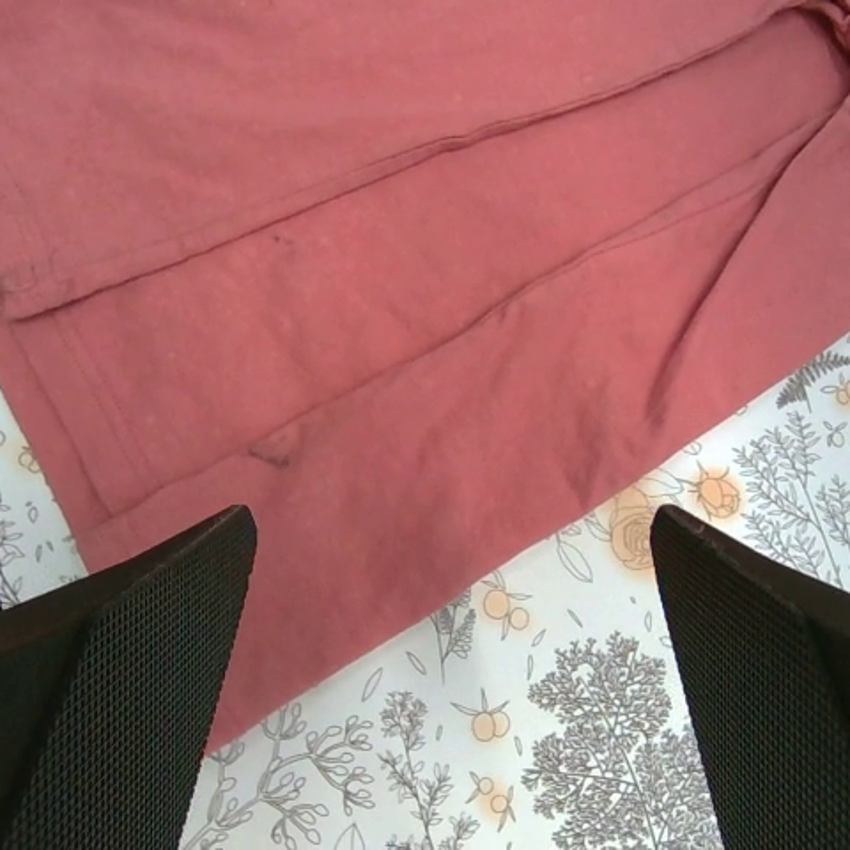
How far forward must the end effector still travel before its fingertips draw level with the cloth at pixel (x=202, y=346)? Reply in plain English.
Something like 114 mm.

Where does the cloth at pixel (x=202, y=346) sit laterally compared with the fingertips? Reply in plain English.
Close to 97 mm to the left.

